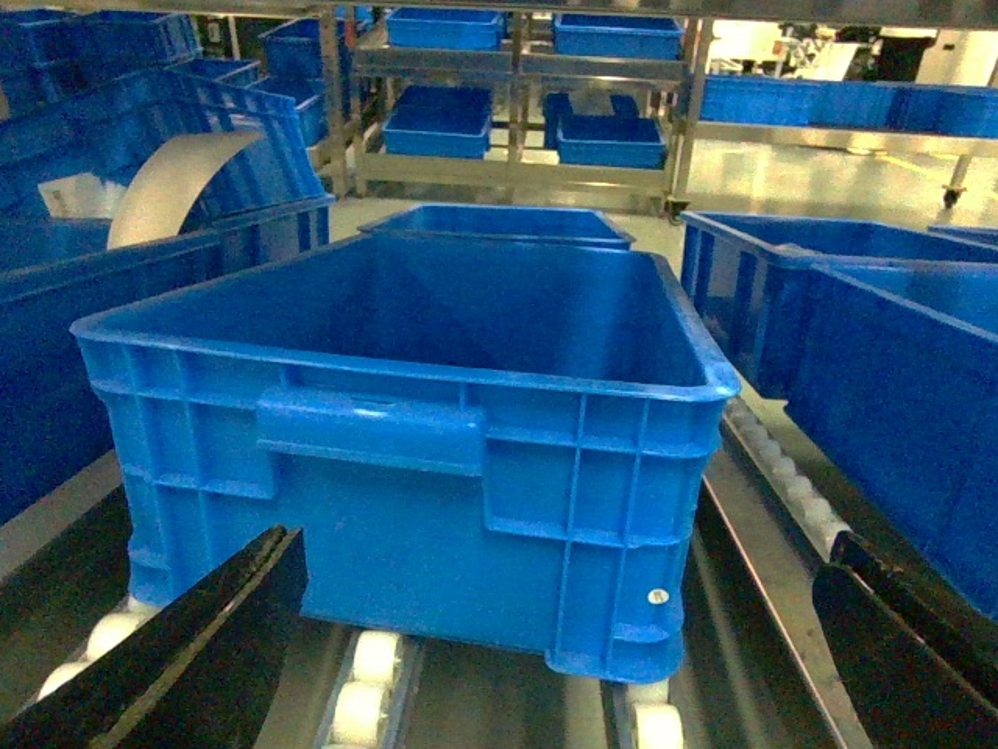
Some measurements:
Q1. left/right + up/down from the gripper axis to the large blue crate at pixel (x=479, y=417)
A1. 2.2cm left, 8.3cm down

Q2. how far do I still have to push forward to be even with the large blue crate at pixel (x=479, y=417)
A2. 15.9cm

